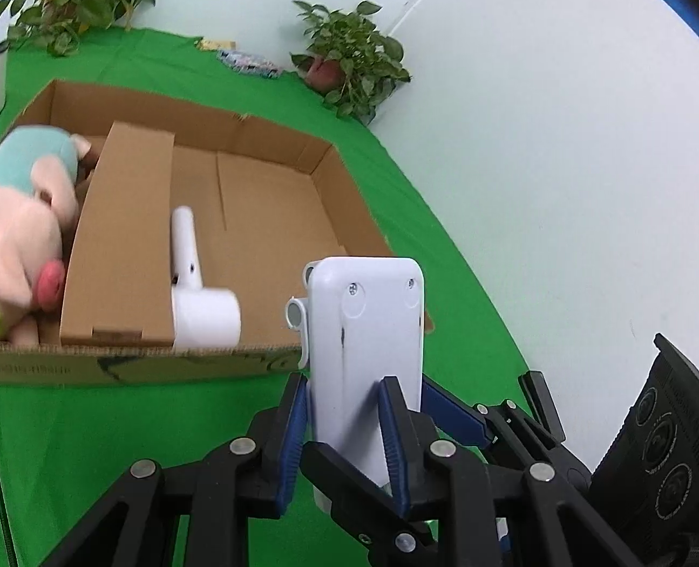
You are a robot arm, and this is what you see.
1. Which is at less depth: the spot at pixel (x=310, y=114) or the spot at pixel (x=541, y=364)?
That would be the spot at pixel (x=541, y=364).
2. does the spot at pixel (x=575, y=100) sit further than 40 cm away from the lens
yep
3. I want to know how far the spot at pixel (x=530, y=310) is from the camera.
The spot at pixel (x=530, y=310) sits about 68.9 cm away.
